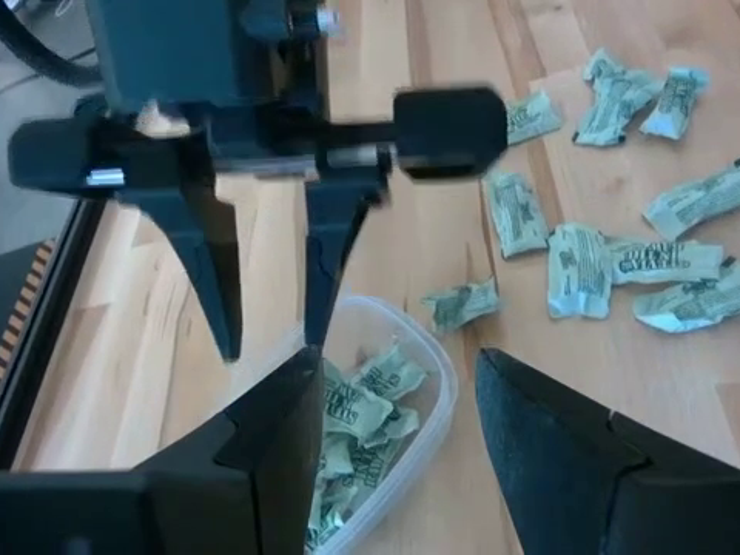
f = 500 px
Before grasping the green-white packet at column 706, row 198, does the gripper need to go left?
No.
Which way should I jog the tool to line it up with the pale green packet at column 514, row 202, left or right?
Right.
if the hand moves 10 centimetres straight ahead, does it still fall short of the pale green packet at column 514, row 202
Yes.
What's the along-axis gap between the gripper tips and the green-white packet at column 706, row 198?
16 centimetres.
